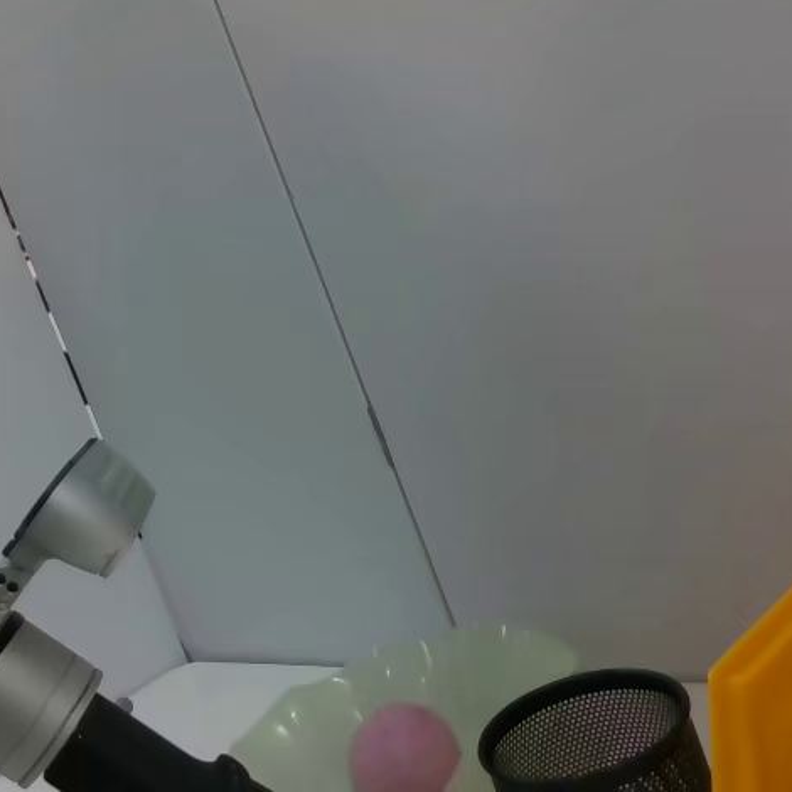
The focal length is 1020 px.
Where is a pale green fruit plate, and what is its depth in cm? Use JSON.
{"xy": [492, 664], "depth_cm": 64.0}
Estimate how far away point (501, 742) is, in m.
0.448
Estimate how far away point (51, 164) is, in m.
0.921
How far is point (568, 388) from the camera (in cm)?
60.8
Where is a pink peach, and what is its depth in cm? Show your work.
Pixel: (405, 745)
Endpoints: (351, 747), (457, 747)
Size in pixels = 457 - 351 = 106 px
True size ≈ 6.3 cm
Depth = focal length * true size / size in pixels = 1020 * 6.3 / 106 = 60.6 cm
